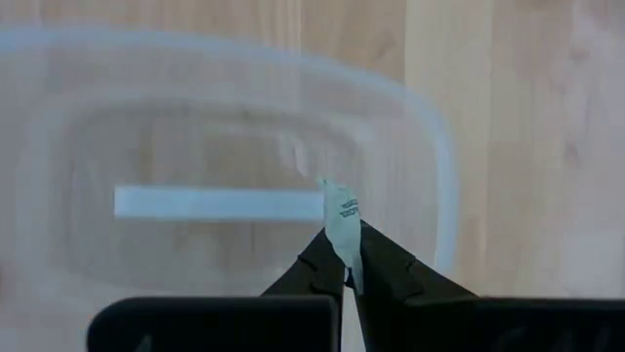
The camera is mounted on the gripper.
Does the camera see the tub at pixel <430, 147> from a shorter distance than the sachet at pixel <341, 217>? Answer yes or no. No.
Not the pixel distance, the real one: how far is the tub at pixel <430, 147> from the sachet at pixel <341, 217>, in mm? 72 mm.
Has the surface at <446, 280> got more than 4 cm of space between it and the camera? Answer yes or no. Yes.
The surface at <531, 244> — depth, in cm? 16.5 cm.
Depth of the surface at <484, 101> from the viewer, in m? 0.153 m.
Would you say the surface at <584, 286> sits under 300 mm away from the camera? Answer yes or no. Yes.
